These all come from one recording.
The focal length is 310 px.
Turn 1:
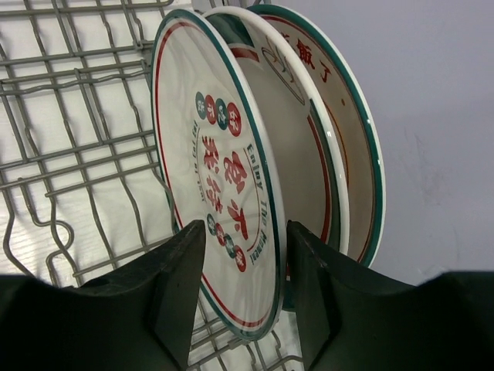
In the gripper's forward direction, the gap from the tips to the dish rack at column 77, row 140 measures 120 millimetres.
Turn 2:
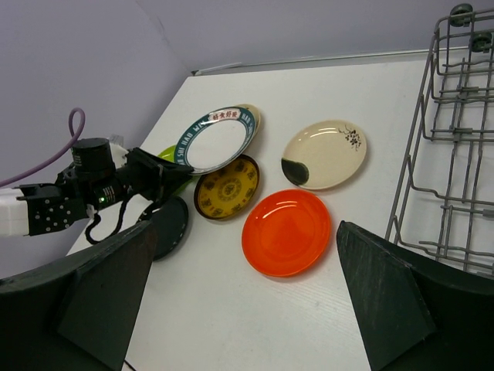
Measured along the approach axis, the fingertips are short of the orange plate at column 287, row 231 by 185 millimetres.
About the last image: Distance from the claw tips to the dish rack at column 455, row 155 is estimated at 418 millimetres.
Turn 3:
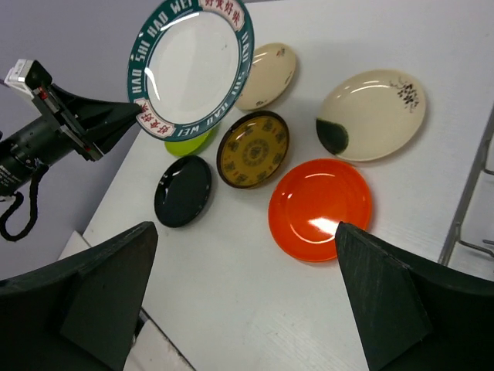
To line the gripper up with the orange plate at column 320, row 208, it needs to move 108 millimetres right.
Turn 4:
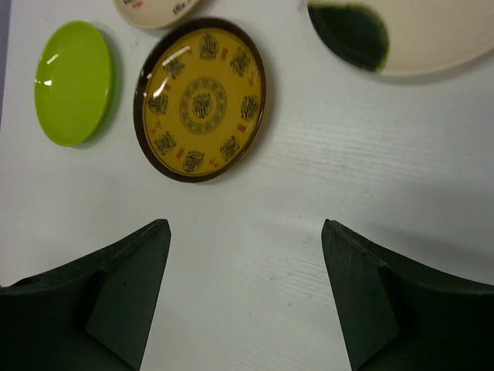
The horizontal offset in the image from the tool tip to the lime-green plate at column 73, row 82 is 220 millimetres left.
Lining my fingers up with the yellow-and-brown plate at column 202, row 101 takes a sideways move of 41 millimetres left.
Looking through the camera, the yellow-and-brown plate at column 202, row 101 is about 289 millimetres away.
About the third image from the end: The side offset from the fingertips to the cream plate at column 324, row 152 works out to 141 millimetres right.
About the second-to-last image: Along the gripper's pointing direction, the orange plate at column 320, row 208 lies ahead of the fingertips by 177 millimetres.
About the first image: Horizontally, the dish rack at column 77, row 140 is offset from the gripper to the left.
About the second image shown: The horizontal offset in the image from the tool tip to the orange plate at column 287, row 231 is 68 millimetres right.
